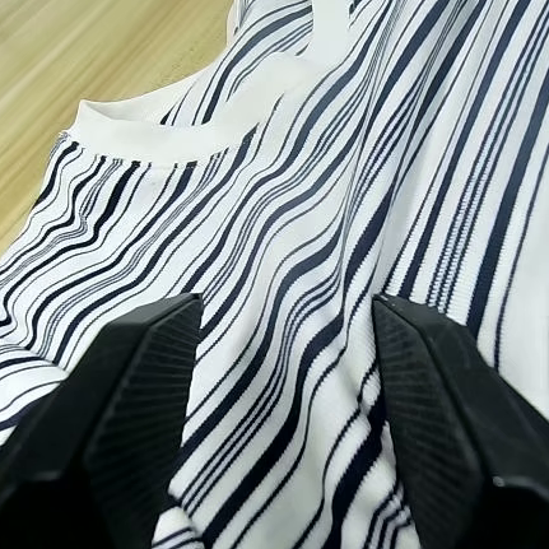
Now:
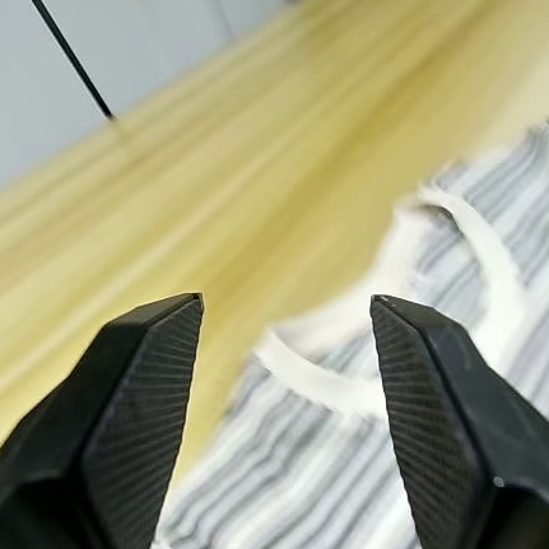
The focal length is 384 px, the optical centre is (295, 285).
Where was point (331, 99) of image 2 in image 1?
out of view
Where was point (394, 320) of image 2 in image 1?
on the gripper
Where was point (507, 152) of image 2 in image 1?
out of view
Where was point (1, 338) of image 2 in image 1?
out of view
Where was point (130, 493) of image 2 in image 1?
on the gripper
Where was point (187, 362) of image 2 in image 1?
on the gripper
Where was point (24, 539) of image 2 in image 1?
on the gripper
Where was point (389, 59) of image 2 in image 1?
out of view
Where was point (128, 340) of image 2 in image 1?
on the gripper
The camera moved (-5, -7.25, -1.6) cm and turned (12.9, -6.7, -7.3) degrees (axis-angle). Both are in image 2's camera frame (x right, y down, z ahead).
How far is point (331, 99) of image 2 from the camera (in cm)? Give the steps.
Match in image 1: out of view, so can't triangulate
Estimated depth ≈ 46.2 cm
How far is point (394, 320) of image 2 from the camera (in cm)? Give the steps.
Match in image 1: it moves with the camera, so can't triangulate
Estimated depth ≈ 8.3 cm
